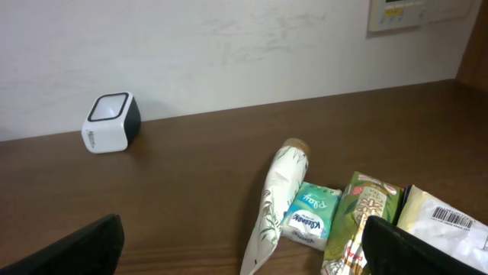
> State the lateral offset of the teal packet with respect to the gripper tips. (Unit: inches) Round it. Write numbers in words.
three inches right
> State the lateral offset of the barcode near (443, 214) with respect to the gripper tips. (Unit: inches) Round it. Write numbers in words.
seven inches right
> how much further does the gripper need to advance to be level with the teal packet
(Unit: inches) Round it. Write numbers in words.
five inches
